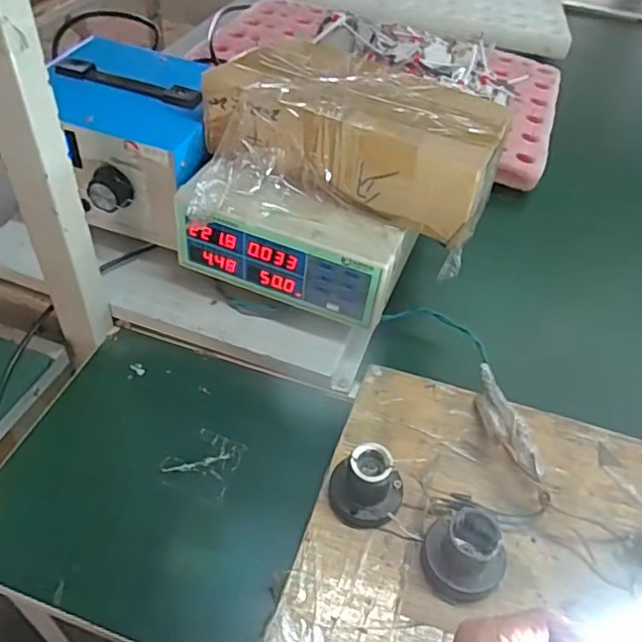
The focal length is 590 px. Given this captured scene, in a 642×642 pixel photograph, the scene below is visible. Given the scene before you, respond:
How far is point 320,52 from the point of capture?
0.60 m

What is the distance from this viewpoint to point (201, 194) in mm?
541

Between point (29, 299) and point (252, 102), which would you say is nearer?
point (252, 102)

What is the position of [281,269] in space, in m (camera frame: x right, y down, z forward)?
(-0.038, -0.049, 0.561)

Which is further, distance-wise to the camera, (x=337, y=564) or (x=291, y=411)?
(x=291, y=411)

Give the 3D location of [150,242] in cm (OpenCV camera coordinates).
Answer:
(-18.3, -8.4, 63.6)

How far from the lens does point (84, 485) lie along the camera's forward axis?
48.2 centimetres

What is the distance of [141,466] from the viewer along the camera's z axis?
497mm

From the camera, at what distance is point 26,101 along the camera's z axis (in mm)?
411

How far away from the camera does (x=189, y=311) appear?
0.57 meters

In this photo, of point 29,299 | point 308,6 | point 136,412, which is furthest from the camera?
point 308,6

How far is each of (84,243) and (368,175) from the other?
0.848 ft

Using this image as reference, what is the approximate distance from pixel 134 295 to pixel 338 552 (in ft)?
1.02

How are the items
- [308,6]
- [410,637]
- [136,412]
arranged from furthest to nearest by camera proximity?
[308,6], [136,412], [410,637]

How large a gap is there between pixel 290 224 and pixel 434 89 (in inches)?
8.09

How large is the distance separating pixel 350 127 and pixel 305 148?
5.4 centimetres

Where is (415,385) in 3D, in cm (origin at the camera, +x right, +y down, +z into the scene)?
(8.9, 6.0, 55.7)

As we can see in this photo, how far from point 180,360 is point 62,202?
0.18m

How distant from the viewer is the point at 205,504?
0.48 meters

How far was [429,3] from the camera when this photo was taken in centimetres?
119.3

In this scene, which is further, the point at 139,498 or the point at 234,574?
the point at 139,498

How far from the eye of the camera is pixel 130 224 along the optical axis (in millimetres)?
624

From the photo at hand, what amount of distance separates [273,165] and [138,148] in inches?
4.99
